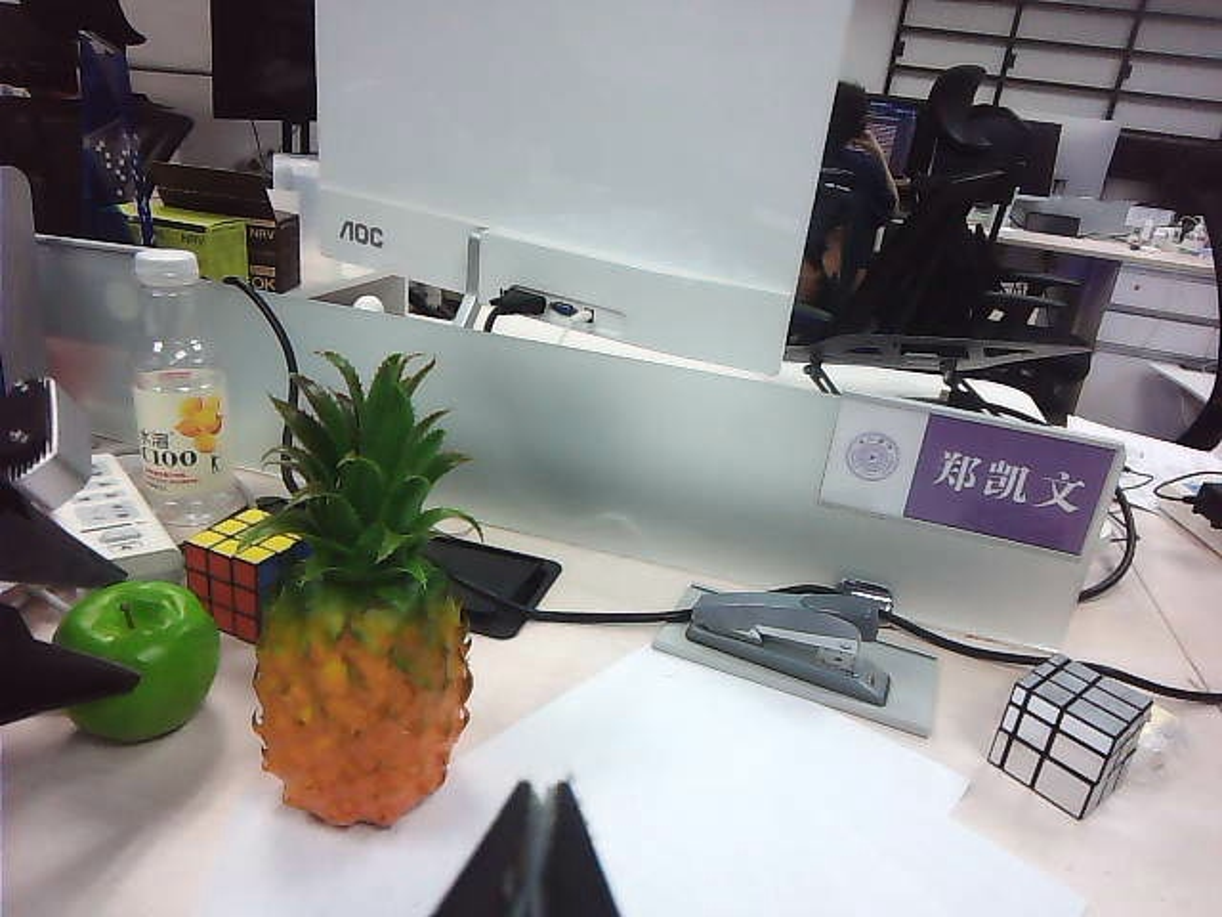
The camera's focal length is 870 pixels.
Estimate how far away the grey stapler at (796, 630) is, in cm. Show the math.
Physical size ≈ 5.4 cm
Edges: (783, 672), (809, 594)
Size in pixels = sqrt((809 - 783)^2 + (672 - 594)^2) = 82 px
Depth = focal length * physical size / size in pixels = 870 * 5.4 / 82 = 57.3 cm
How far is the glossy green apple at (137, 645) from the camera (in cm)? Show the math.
Physical size ≈ 7.9 cm
Edges: (125, 584), (156, 733)
Size in pixels = sqrt((156 - 125)^2 + (733 - 584)^2) = 152 px
Depth = focal length * physical size / size in pixels = 870 * 7.9 / 152 = 45.2 cm
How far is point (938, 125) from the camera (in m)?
1.429
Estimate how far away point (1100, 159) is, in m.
4.061
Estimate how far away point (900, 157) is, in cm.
346.0
